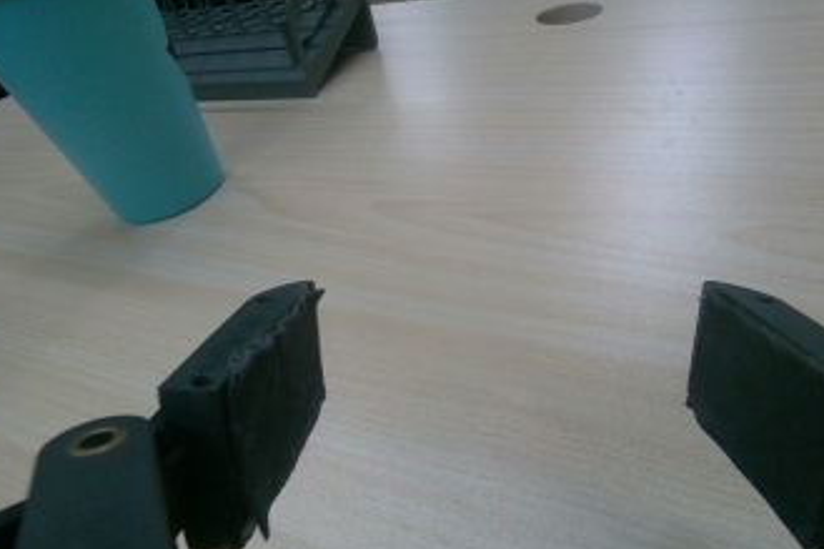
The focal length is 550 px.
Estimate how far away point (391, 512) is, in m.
0.137
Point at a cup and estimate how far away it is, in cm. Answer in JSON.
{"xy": [63, 31], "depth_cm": 21.5}
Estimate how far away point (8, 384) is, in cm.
20.4
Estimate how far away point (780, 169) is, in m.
0.212
